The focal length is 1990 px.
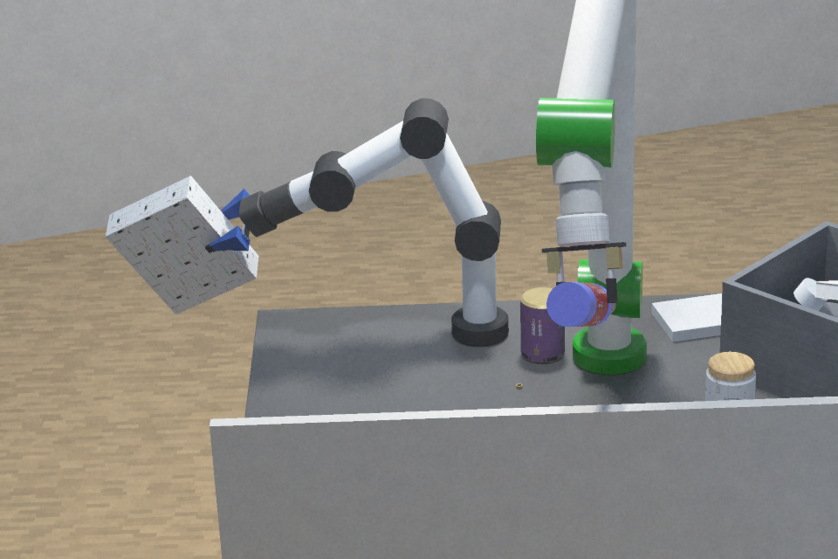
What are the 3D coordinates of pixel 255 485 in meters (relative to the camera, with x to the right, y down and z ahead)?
(-0.233, 0.293, 2.836)

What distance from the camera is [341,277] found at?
5.28 m

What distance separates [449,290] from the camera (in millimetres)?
5187

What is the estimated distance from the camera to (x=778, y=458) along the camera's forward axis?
2.83m

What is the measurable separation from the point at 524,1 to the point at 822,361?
2.79 metres

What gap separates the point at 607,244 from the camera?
2.75 metres

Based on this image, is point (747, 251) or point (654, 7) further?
point (654, 7)

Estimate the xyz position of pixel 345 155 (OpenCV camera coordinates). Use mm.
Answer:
(-122, -206, 3290)

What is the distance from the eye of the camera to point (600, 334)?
3300mm

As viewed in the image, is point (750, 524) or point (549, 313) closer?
point (549, 313)

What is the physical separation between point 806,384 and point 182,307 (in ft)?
3.54

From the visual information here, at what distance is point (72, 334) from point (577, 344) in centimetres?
205.9

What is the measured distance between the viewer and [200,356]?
16.111 feet

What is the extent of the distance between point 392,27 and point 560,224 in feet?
9.74

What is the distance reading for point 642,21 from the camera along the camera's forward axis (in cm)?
589.8

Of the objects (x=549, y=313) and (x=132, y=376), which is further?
(x=132, y=376)

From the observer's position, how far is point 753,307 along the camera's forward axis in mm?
3194
